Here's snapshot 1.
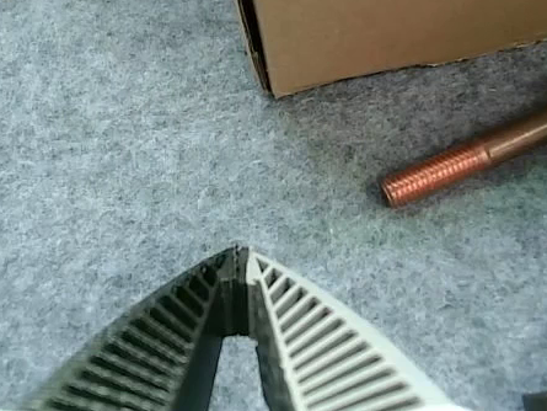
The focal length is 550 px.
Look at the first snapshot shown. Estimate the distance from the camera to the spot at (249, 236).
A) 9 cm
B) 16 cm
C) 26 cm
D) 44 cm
B) 16 cm
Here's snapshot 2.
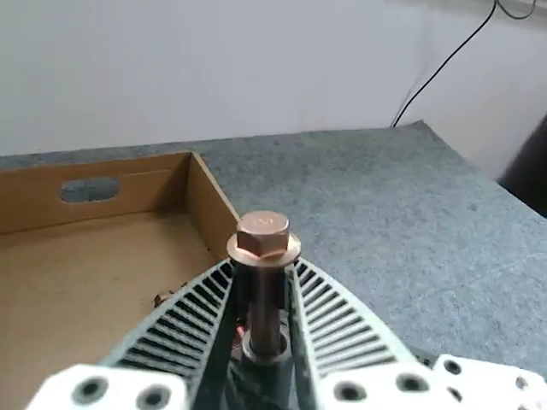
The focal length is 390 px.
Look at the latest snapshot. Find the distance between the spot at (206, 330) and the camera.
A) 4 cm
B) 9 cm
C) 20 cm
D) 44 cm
B) 9 cm
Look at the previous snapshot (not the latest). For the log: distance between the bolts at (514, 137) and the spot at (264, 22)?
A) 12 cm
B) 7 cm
B) 7 cm
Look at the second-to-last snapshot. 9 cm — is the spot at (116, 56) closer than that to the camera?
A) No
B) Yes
A) No
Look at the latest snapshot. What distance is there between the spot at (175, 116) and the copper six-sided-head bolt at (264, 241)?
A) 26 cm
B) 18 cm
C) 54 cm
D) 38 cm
D) 38 cm
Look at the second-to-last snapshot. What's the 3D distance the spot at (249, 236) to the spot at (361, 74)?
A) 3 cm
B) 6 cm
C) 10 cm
B) 6 cm
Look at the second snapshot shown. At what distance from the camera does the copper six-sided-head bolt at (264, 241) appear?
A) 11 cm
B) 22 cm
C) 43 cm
A) 11 cm
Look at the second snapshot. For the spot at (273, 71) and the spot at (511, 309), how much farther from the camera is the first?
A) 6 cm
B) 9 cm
B) 9 cm
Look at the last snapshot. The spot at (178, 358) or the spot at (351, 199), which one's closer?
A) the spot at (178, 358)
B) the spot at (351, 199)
A) the spot at (178, 358)
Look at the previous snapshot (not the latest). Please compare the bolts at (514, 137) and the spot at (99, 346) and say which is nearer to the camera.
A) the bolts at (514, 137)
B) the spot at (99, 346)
B) the spot at (99, 346)
